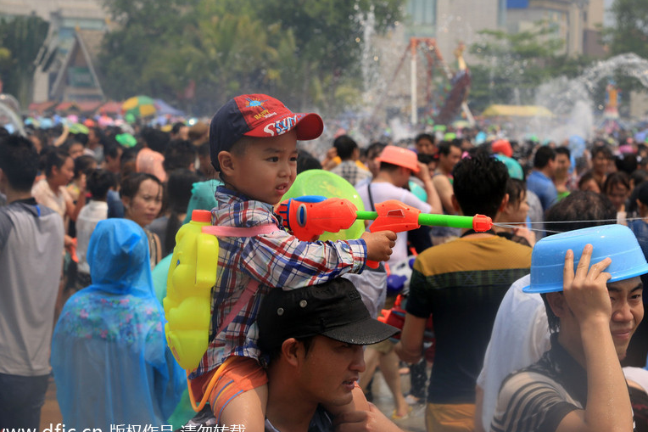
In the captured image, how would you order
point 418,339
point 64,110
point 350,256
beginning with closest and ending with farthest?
point 350,256 → point 418,339 → point 64,110

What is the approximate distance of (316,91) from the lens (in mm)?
38484

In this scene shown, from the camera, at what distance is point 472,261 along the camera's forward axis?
9.30 feet

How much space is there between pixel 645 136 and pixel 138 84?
36.0 metres

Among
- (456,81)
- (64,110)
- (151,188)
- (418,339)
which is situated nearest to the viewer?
(418,339)

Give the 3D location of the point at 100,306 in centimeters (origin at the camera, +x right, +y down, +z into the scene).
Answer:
(-96, 39, 311)

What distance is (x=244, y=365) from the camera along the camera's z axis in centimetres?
180

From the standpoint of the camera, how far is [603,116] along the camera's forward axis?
3886 cm

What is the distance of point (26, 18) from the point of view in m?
57.0

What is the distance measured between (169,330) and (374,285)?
2023mm

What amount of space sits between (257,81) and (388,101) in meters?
10.4

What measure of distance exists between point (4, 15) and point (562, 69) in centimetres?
5054

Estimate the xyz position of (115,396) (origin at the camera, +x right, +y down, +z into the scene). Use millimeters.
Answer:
(-892, 774, 3107)

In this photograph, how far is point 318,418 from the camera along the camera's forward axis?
1870 mm

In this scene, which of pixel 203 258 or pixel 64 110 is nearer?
pixel 203 258

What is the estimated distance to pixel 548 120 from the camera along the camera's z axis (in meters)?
36.5

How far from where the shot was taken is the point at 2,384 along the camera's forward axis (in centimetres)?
357

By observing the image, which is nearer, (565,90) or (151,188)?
(151,188)

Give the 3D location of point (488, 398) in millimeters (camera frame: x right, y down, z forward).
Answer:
(477, 530, 2111)

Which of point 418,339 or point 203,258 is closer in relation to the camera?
point 203,258

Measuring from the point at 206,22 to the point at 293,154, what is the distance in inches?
1701

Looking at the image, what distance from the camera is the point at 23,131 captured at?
1177cm

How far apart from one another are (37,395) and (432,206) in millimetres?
3259
